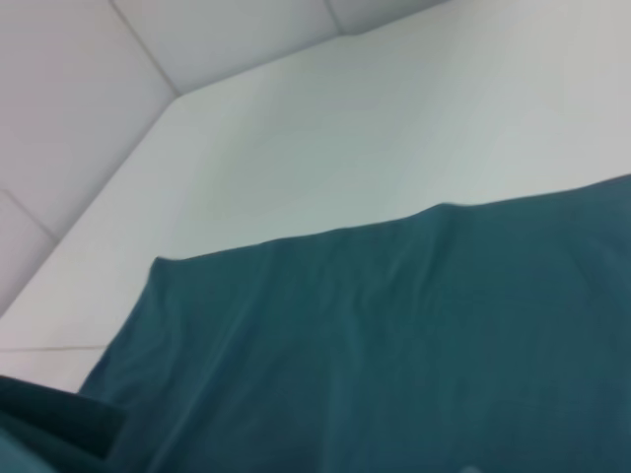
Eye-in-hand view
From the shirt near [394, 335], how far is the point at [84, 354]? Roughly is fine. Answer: 0.39 m
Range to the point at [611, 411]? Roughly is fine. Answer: 0.33 m
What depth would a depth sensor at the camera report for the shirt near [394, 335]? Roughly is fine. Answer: 0.45 m
